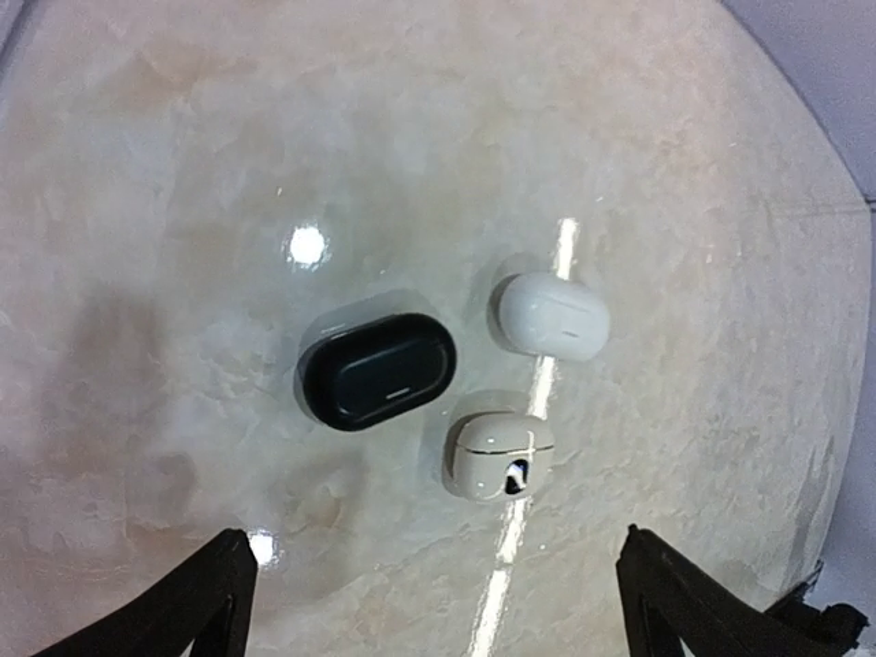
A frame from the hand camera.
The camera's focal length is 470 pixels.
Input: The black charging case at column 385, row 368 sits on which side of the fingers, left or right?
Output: left
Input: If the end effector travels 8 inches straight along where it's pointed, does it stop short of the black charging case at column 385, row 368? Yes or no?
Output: no
